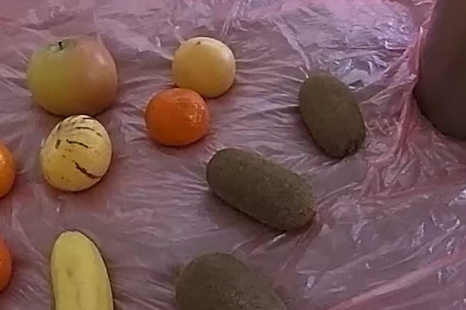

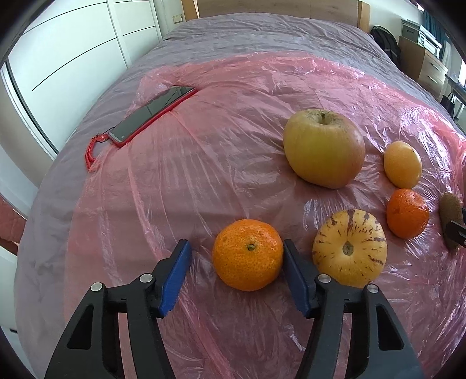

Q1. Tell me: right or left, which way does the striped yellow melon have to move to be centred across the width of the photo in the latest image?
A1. Left

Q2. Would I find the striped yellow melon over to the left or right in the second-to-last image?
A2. Left

